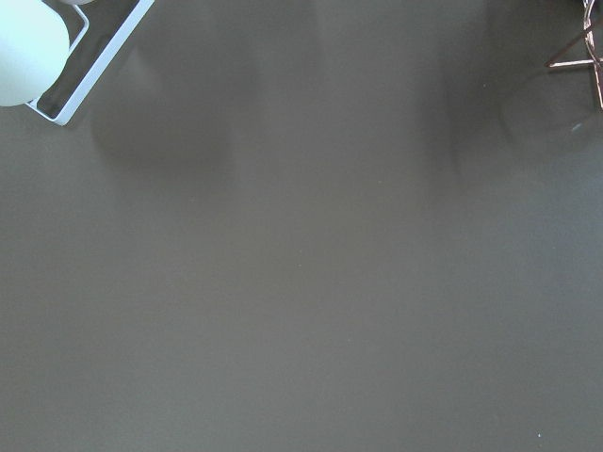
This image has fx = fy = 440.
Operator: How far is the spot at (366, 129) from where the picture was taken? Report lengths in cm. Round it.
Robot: 36
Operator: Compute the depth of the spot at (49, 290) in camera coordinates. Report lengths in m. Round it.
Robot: 0.36
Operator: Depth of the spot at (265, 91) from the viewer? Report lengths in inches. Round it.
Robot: 14
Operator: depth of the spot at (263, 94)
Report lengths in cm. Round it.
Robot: 37
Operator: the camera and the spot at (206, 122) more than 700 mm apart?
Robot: no
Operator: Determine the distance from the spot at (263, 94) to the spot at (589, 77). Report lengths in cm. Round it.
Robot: 27
